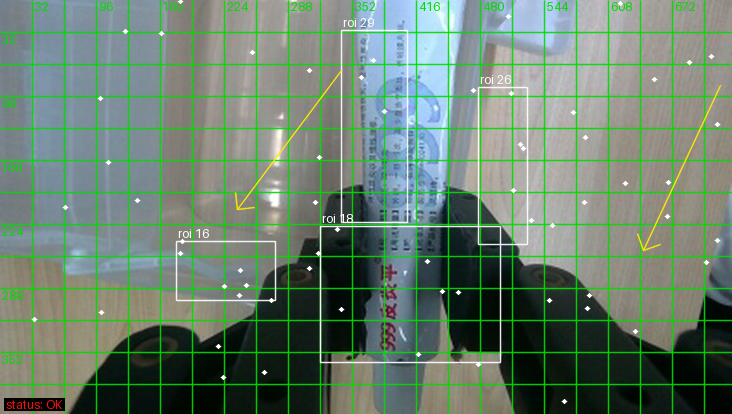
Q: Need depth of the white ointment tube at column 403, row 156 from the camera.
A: 9.2cm
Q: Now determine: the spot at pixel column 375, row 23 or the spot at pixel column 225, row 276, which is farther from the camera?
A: the spot at pixel column 225, row 276
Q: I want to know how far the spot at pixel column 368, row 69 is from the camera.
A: 8.9cm
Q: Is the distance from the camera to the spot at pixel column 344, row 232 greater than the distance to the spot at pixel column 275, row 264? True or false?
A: false
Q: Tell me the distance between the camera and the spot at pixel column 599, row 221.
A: 23.9cm
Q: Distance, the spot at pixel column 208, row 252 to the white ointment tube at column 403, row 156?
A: 23.2cm
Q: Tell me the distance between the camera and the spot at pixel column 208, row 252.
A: 28.0cm
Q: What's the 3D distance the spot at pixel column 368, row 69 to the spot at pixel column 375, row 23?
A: 1.0cm
